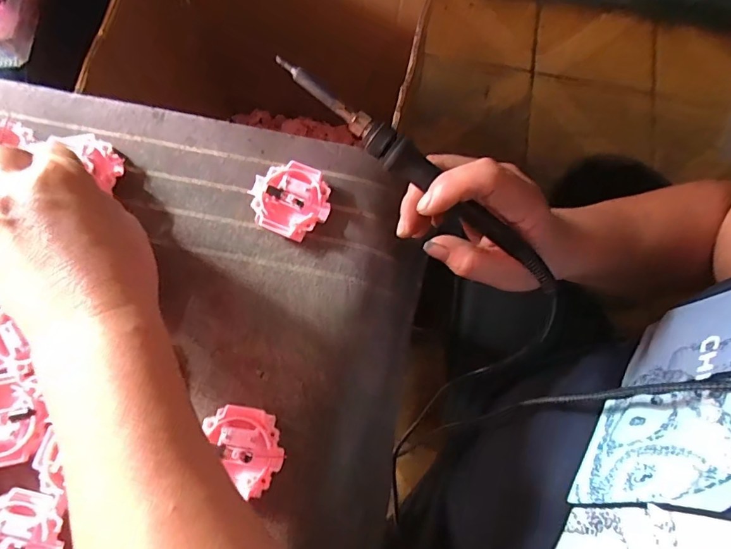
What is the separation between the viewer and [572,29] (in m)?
1.283

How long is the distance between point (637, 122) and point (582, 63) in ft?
0.955

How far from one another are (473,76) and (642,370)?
1.002 m

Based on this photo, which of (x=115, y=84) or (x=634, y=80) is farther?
(x=634, y=80)

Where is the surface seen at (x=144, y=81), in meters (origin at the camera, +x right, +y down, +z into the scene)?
(-0.424, -0.369, 0.903)

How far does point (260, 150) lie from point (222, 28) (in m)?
0.590

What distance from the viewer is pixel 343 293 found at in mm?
322

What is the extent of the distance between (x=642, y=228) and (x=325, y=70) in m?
0.680

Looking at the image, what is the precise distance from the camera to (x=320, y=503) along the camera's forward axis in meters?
0.296

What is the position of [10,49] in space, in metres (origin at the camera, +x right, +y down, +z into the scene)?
(-0.429, -0.272, 0.568)

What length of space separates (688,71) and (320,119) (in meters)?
1.132

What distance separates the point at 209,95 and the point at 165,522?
915 millimetres

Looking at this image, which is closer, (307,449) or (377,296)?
(307,449)

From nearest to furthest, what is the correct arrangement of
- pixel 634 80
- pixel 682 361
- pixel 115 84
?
1. pixel 682 361
2. pixel 115 84
3. pixel 634 80

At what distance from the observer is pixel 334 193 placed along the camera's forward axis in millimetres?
338

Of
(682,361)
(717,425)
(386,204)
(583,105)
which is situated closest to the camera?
(717,425)

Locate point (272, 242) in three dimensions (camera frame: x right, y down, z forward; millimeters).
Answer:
(-65, -22, 328)

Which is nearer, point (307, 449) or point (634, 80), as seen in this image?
point (307, 449)

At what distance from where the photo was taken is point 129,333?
214 millimetres

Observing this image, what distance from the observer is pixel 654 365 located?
309 millimetres

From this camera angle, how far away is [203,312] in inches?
12.40

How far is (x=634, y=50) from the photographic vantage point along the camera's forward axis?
1.340m

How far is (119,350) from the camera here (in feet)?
0.684
